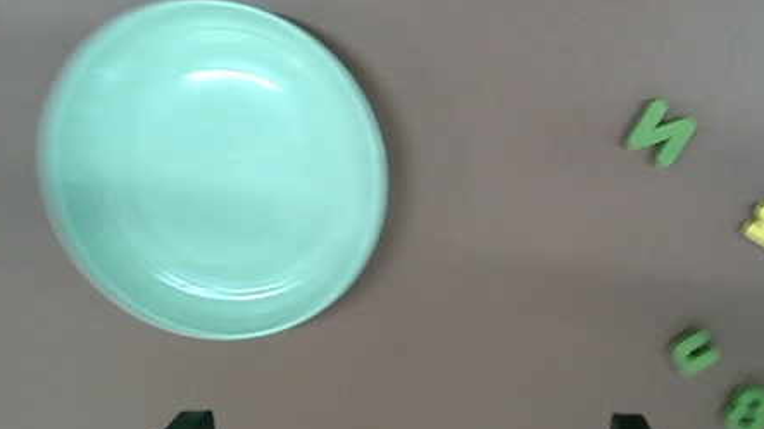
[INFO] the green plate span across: 20.1 centimeters
